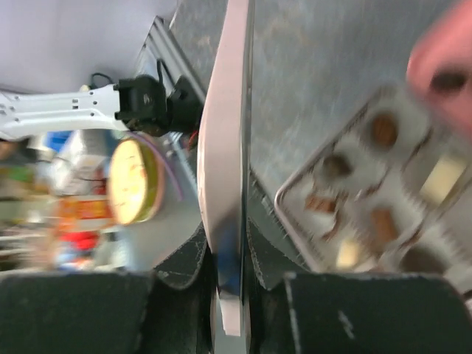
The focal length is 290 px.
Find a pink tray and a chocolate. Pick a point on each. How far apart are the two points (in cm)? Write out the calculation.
Pink tray: at (445, 47), depth ~ 27.6 cm
Chocolate: at (384, 132), depth ~ 29.9 cm
Offset across the image ~ 9.1 cm
Depth offset = 29.9 - 27.6 = 2.3 cm
Straight-line distance = sqrt(offset across the image**2 + depth offset**2) = sqrt(9.1**2 + 2.3**2) = 9.4 cm
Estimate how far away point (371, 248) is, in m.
0.302
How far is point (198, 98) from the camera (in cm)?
55.3
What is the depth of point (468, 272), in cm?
25.4
